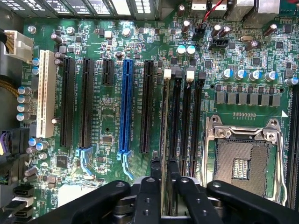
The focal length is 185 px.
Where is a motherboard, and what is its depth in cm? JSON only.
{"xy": [107, 136], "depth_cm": 18.8}
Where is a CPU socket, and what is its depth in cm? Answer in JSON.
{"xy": [243, 163], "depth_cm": 17.8}
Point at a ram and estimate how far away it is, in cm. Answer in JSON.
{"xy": [165, 121], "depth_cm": 18.0}
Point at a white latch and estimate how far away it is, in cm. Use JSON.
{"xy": [166, 72], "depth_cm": 16.5}
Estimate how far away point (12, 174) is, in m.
0.17
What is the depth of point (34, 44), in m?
0.19
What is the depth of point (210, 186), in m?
0.10
